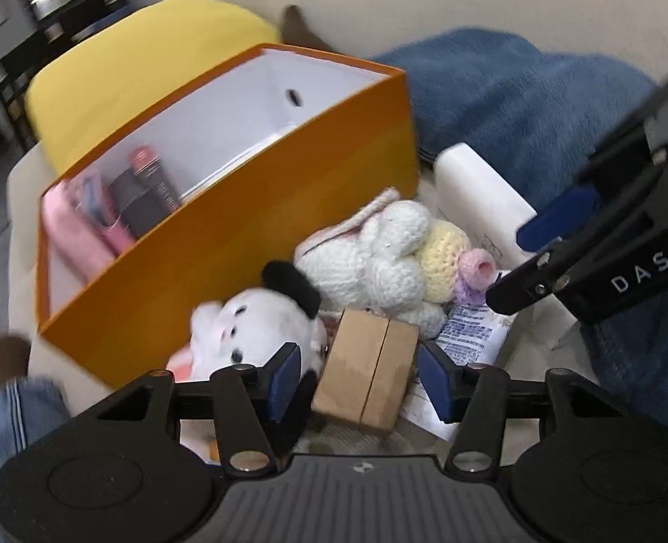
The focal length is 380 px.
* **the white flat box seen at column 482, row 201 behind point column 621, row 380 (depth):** 6 centimetres
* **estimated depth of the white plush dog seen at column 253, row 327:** 19 centimetres
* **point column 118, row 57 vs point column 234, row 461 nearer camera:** point column 234, row 461
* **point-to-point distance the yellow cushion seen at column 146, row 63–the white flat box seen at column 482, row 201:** 46 centimetres
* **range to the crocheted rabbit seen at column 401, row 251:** 21 centimetres
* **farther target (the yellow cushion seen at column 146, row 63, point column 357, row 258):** the yellow cushion seen at column 146, row 63
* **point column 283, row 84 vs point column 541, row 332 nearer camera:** point column 541, row 332
